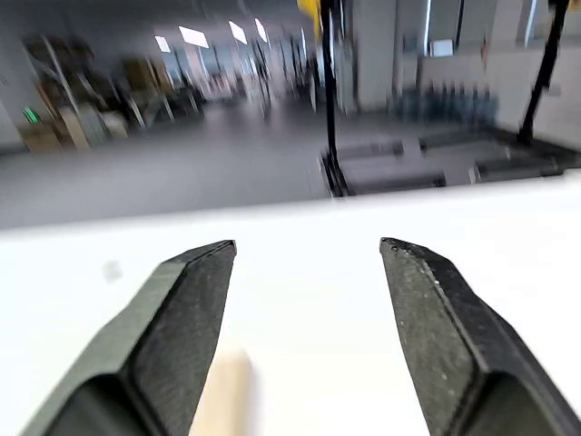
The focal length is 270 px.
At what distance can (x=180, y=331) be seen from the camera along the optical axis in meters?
0.065

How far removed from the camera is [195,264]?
72 mm

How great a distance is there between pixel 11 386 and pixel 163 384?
376mm

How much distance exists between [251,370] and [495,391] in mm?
253

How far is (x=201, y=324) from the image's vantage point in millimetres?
77

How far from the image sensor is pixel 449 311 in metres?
0.058

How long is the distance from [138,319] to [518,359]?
0.247 ft

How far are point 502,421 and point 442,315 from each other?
0.021 meters

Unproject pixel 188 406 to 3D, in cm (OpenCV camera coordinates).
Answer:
(-2.7, 4.4, 6.9)

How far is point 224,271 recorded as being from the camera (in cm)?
9.4

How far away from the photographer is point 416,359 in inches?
2.92

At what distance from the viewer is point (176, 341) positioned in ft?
0.209

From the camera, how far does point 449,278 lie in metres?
0.065

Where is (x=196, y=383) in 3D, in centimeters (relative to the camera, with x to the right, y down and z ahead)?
(-2.6, 4.0, 7.3)

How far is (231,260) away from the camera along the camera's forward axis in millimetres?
100

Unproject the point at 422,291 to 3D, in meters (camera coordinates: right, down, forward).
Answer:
(0.032, 0.015, 0.069)
